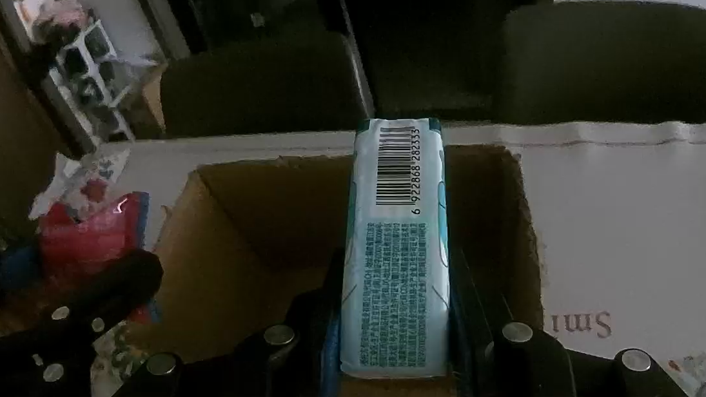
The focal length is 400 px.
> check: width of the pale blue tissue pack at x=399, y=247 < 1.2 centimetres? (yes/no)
no
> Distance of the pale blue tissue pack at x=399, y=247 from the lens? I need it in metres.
0.096 metres
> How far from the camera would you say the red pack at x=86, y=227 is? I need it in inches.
4.8 inches
